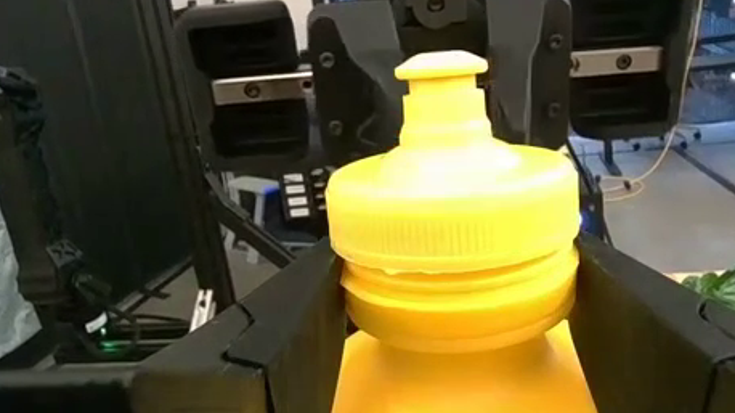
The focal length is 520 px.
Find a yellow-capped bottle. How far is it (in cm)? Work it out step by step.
Pixel: (462, 394)
Edges: (344, 259), (576, 259)
Apparent size = 576 - 344 = 232 px
Real size: about 3.9 cm
Depth = focal length * real size / apparent size = 520 * 3.9 / 232 = 8.7 cm
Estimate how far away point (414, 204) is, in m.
0.075
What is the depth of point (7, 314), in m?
2.205
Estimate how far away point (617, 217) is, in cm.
326.6
